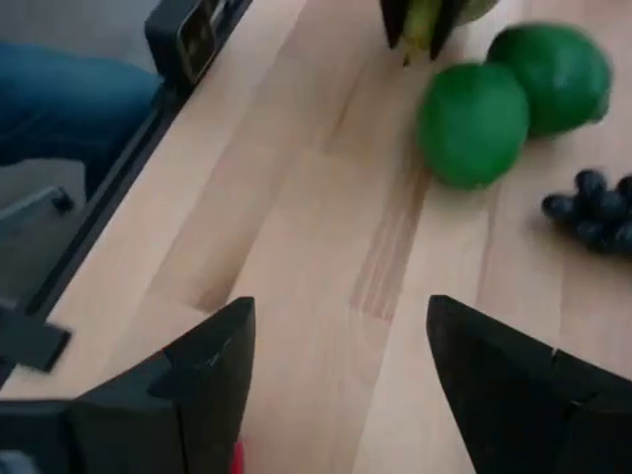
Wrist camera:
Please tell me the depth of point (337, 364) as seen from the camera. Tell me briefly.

Somewhere near 0.232 metres.

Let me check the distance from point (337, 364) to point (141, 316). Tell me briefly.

approx 0.113 metres

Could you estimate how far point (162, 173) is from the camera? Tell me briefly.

I'd estimate 0.280 metres.

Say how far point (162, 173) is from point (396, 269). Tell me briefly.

About 0.165 metres apart.

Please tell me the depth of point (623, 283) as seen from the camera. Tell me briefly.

Point (623, 283) sits about 0.267 metres away.

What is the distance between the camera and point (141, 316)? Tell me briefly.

That's 0.235 metres.

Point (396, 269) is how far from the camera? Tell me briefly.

0.260 metres.

